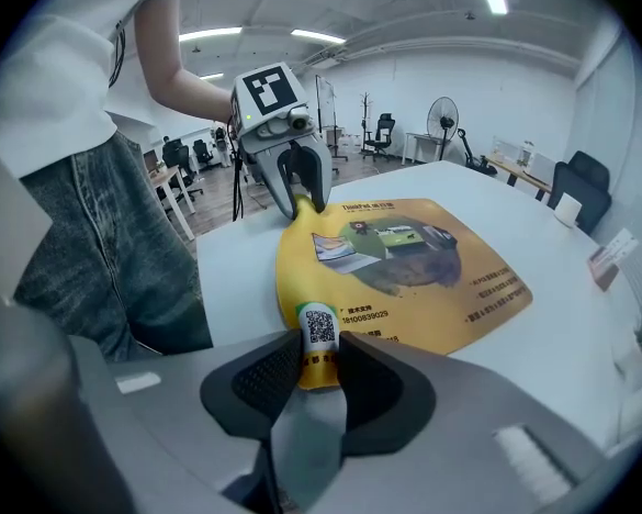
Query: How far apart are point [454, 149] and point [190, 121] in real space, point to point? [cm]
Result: 693.4 centimetres
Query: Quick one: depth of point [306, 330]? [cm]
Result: 11.6 centimetres
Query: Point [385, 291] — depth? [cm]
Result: 14.3 centimetres
